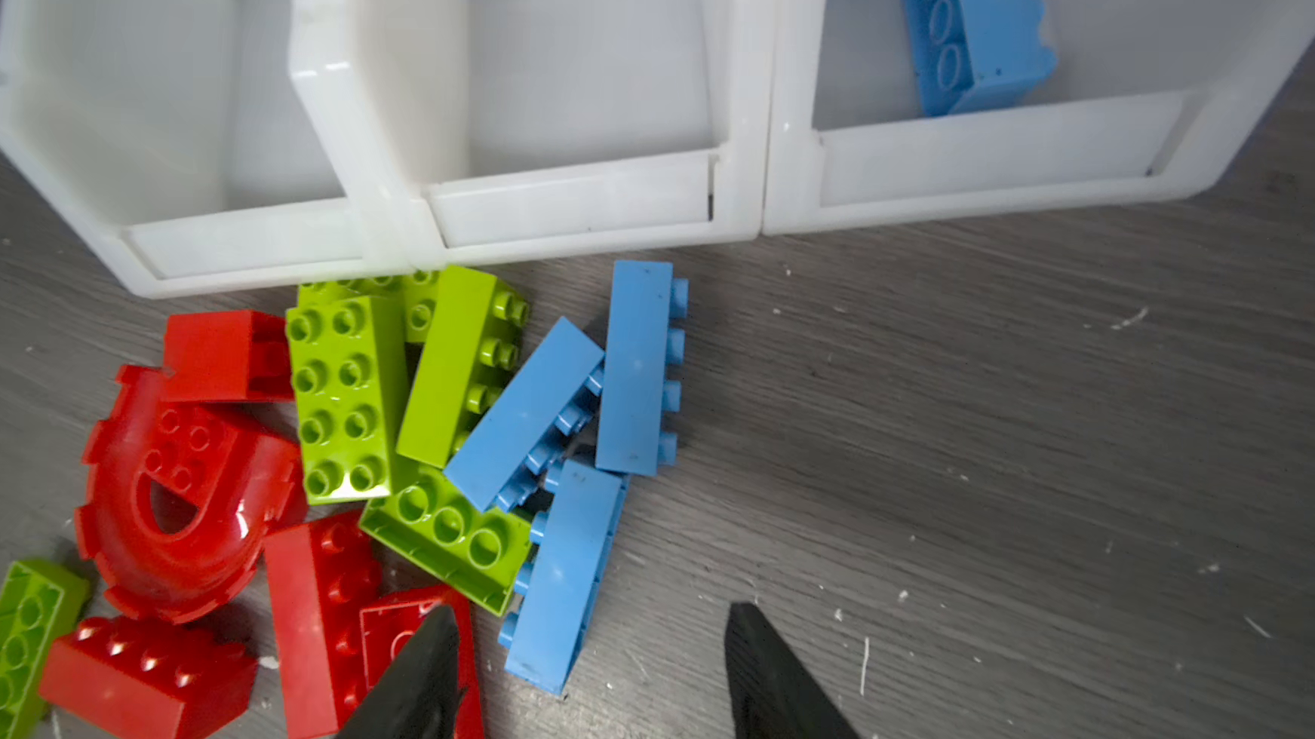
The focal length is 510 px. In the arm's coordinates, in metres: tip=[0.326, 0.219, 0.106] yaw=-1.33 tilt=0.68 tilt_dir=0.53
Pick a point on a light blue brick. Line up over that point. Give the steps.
Light blue brick: at (635, 446)
Spot straight below the gripper: (650, 535)
Gap right in the image ~ 0.000 m
Gap up in the image ~ 0.030 m
Image right, in the arm's axes = (cos(yaw), sin(yaw)) = (cos(-1.33), sin(-1.33)) = (0.238, -0.971)
Image up, in the arm's axes = (-sin(yaw), cos(yaw)) = (0.971, 0.238)
Move = gap right * image right + gap up * image up = 0.000 * (0.238, -0.971) + 0.030 * (0.971, 0.238) = (0.029, 0.007) m
Goal = tip + move = (0.326, 0.219) + (0.029, 0.007) = (0.355, 0.226) m
Length of the move = sqrt(0.029**2 + 0.007**2) = 0.030 m
Lined up to begin with (within 0.02 m)? 0.030 >= 0.02, so no
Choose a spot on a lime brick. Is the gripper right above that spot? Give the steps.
Lime brick: at (41, 597)
Spot straight below the gripper: (650, 535)
Gap right in the image ~ -0.257 m
Gap up in the image ~ -0.029 m
Image right, in the arm's axes = (cos(yaw), sin(yaw)) = (cos(-1.33), sin(-1.33)) = (0.238, -0.971)
Image up, in the arm's axes = (-sin(yaw), cos(yaw)) = (0.971, 0.238)
Move = gap right * image right + gap up * image up = -0.257 * (0.238, -0.971) + (-0.029) * (0.971, 0.238) = (-0.089, 0.243) m
Goal = tip + move = (0.326, 0.219) + (-0.089, 0.243) = (0.237, 0.462) m
Length of the move = sqrt((-0.089)**2 + 0.243**2) = 0.259 m
Lined up (within 0.02 m)? 0.259 >= 0.02, so no
